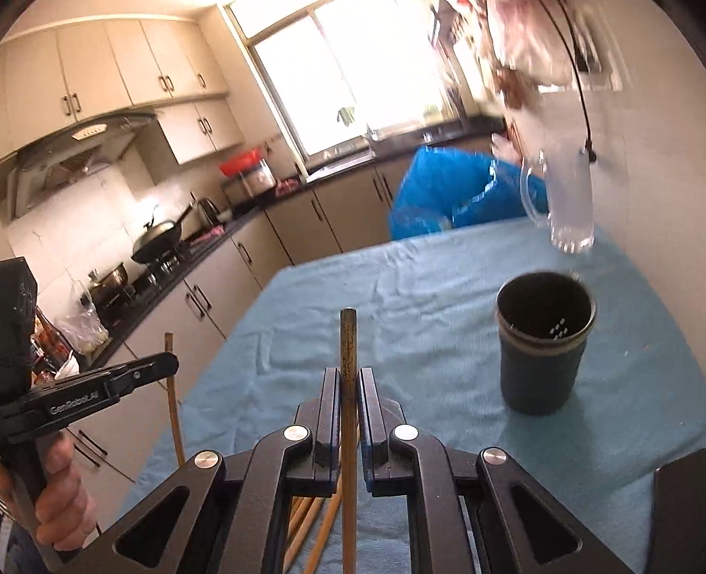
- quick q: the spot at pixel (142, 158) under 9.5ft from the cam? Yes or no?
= yes
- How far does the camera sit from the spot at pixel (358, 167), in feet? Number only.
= 4.6
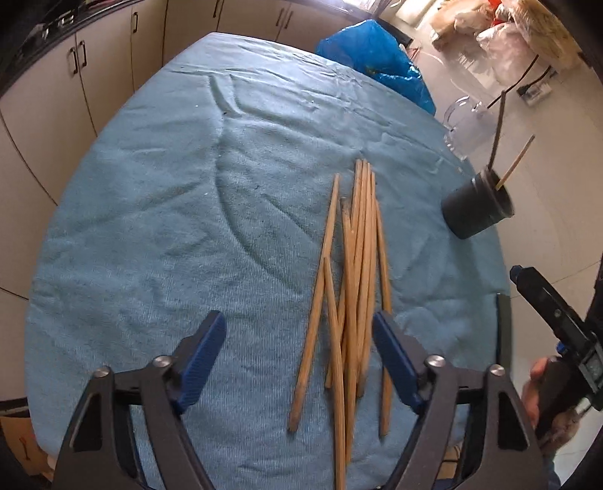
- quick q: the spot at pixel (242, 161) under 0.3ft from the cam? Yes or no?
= no
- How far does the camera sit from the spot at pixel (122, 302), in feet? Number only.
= 0.4
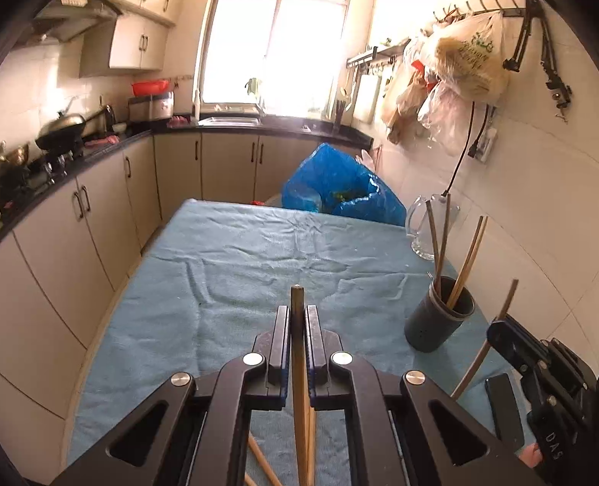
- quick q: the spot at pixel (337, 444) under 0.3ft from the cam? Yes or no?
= no
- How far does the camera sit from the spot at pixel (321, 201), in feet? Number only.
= 2.8
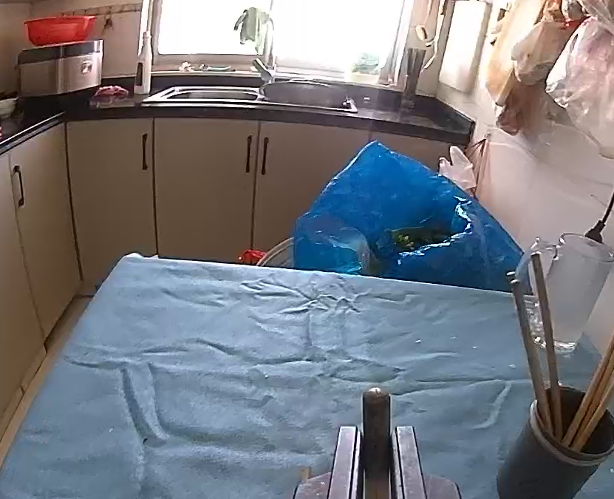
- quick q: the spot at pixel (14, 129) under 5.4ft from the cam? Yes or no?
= yes
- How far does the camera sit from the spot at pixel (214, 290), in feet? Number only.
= 2.0
